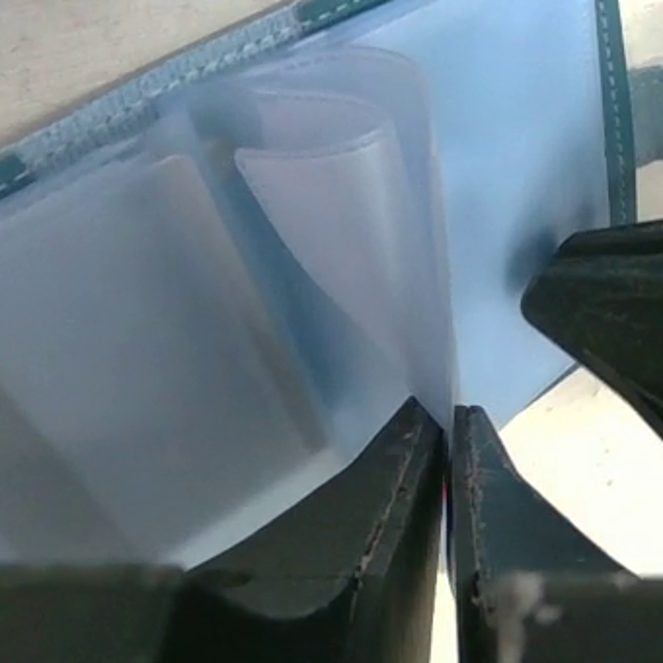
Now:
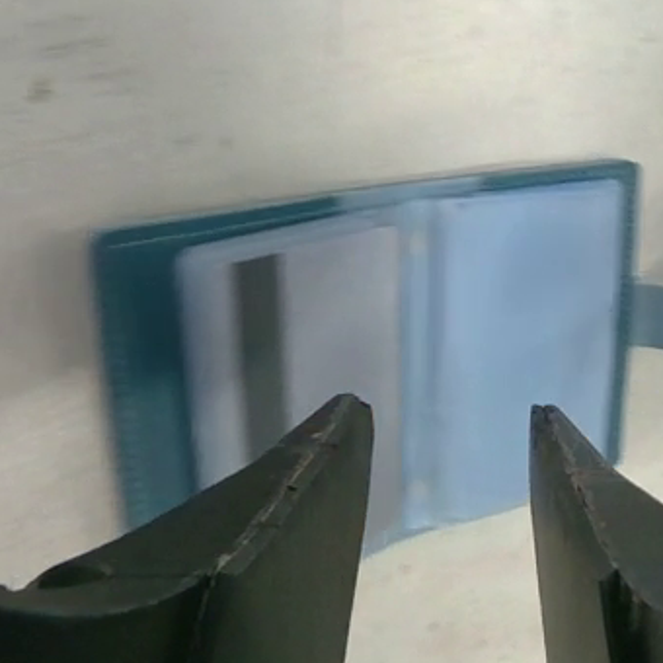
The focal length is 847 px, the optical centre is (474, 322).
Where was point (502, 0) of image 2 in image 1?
out of view
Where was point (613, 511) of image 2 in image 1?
on the gripper
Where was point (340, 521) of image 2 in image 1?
on the gripper
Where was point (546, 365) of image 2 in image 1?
hidden
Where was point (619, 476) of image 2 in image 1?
on the gripper
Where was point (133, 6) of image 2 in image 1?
out of view
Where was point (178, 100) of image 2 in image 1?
out of view
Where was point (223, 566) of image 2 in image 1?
on the gripper
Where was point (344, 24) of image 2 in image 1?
out of view
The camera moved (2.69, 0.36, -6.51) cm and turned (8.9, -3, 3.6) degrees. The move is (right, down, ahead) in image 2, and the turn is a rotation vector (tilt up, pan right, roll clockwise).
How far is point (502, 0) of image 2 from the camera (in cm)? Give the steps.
In image 1: out of view, so can't triangulate
Depth ≈ 21.9 cm
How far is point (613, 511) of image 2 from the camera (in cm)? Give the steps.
In image 1: it moves with the camera, so can't triangulate
Depth ≈ 9.3 cm
